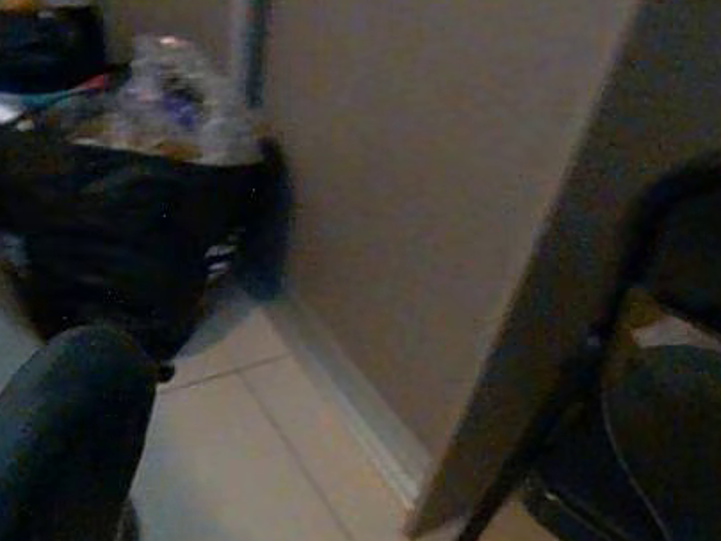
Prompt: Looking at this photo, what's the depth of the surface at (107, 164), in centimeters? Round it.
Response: 95 centimeters

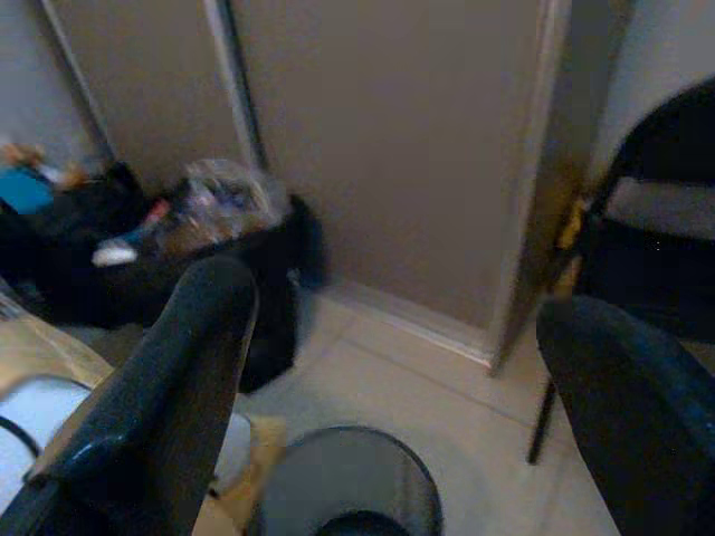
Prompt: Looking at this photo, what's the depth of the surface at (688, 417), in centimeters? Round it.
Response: 6 centimeters

